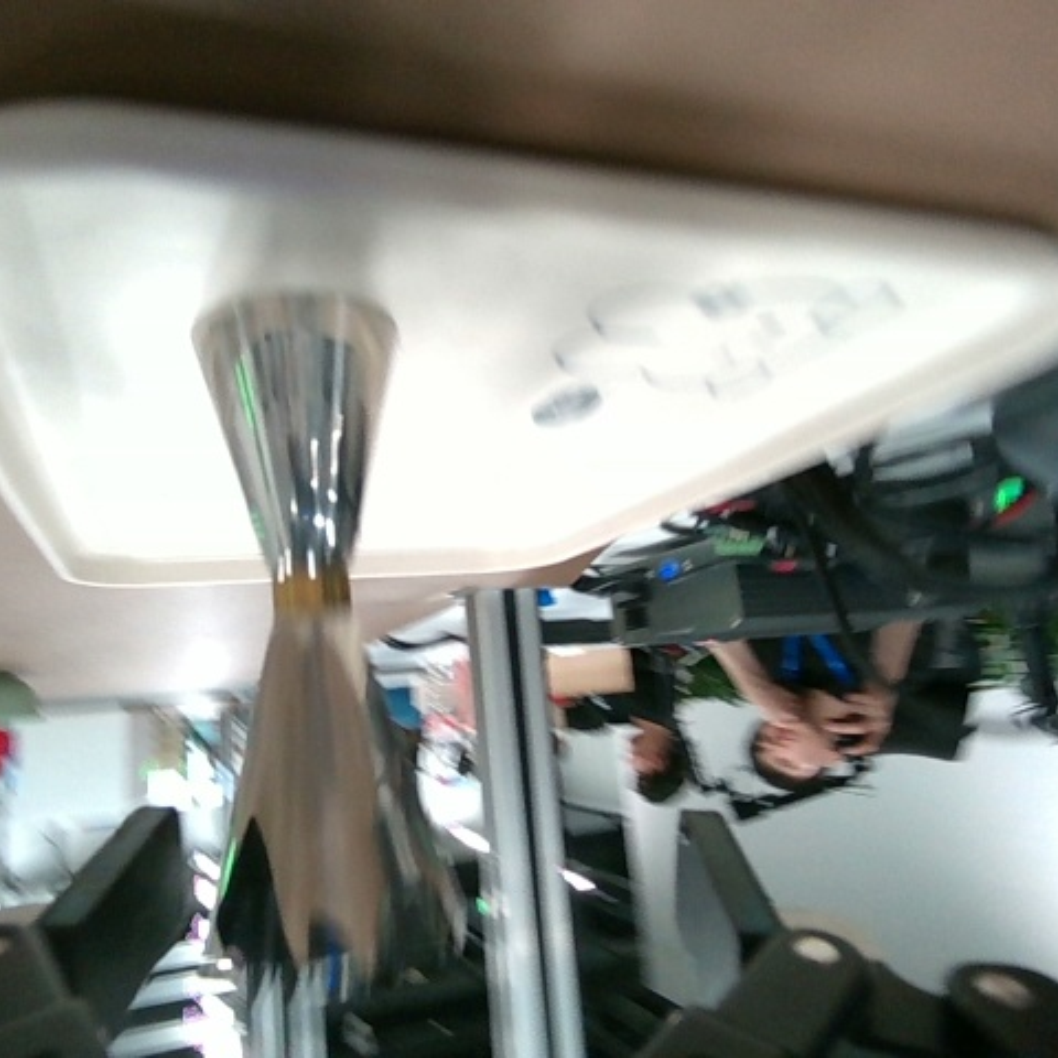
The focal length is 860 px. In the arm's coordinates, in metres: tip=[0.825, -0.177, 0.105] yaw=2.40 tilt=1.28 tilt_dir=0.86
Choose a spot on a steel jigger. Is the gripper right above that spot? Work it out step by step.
Steel jigger: at (303, 508)
Where the gripper would land: (384, 414)
Gap right in the image ≈ -0.015 m
Gap up in the image ≈ 0.016 m (measured in the arm's xy plane; from this camera angle, the point appears below the landing spot)
Image right, in the arm's axes = (cos(yaw), sin(yaw)) = (cos(2.40), sin(2.40)) = (-0.737, 0.675)
Image up, in the arm's axes = (-sin(yaw), cos(yaw)) = (-0.675, -0.737)
Move = gap right * image right + gap up * image up = -0.015 * (-0.737, 0.675) + 0.016 * (-0.675, -0.737) = (0.000, -0.022) m
Target = tip + move = (0.825, -0.177) + (0.000, -0.022) = (0.825, -0.199) m
Length of the move = sqrt(0.000^2 + (-0.022)^2) = 0.022 m
Lined up (within 0.02 m)? 0.022 >= 0.02, so no
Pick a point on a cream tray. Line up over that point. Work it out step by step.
Cream tray: at (697, 245)
Where the gripper would land: (384, 414)
Gap right in the image ≈ 0.060 m
Gap up in the image ≈ 0.038 m
Image right, in the arm's axes = (cos(yaw), sin(yaw)) = (cos(2.40), sin(2.40)) = (-0.737, 0.675)
Image up, in the arm's axes = (-sin(yaw), cos(yaw)) = (-0.675, -0.737)
Move = gap right * image right + gap up * image up = 0.060 * (-0.737, 0.675) + 0.038 * (-0.675, -0.737) = (-0.070, 0.012) m
Target = tip + move = (0.825, -0.177) + (-0.070, 0.012) = (0.755, -0.165) m
Length of the move = sqrt((-0.070)^2 + 0.012^2) = 0.071 m
Already lined up (within 0.02 m)? 0.071 >= 0.02, so no
